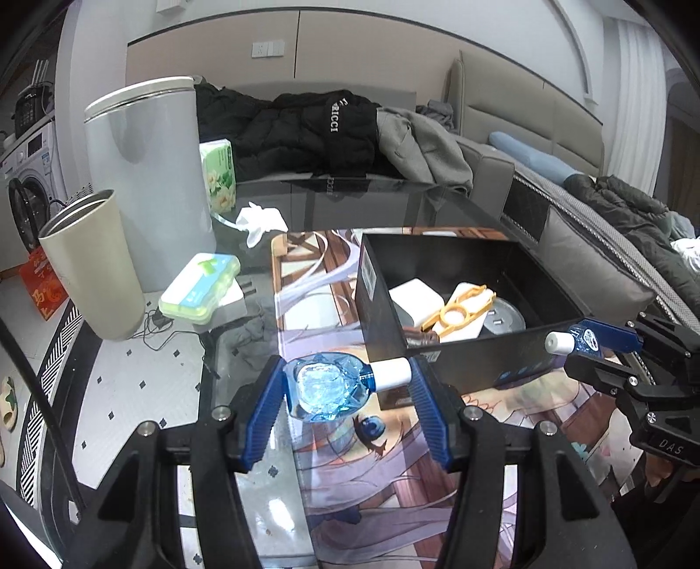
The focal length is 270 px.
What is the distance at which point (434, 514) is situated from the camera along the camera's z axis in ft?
0.381

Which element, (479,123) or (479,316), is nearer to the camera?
(479,316)

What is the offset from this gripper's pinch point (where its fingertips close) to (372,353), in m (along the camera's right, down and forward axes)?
(0.019, 0.011, 0.064)

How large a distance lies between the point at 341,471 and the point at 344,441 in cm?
2.1

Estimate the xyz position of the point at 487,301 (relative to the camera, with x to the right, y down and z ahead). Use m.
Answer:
(0.129, 0.009, 0.227)

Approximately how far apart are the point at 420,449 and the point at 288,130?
919mm

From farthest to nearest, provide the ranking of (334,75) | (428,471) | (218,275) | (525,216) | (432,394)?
(334,75), (525,216), (218,275), (428,471), (432,394)

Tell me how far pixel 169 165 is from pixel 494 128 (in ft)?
5.485

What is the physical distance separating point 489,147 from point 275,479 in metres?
1.600

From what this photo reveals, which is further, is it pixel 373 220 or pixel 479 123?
pixel 479 123

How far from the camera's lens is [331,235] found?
1.171 feet

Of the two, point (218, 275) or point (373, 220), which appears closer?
point (218, 275)

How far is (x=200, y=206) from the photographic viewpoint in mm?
272

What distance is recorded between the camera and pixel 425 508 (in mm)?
120

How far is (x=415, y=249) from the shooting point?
0.226 meters

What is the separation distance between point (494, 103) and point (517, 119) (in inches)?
8.68

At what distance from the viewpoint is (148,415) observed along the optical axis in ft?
0.486

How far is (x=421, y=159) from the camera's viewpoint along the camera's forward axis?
2.746 ft

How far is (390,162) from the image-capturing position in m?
0.829

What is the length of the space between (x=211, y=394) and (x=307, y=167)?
2.577 feet

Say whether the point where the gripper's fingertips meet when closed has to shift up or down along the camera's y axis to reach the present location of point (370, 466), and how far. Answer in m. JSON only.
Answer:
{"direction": "down", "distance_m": 0.076}

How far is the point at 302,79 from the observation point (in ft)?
3.500

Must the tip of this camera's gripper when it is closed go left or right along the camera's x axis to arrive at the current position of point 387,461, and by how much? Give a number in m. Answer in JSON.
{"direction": "right", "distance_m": 0.025}

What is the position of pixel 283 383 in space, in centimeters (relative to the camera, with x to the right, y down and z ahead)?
(-2.8, 4.0, 10.9)

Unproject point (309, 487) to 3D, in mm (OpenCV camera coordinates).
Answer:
(-24, 119, 129)

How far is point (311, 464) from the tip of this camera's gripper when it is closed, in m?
0.078

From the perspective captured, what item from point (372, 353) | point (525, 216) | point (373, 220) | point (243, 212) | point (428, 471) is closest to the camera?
point (428, 471)
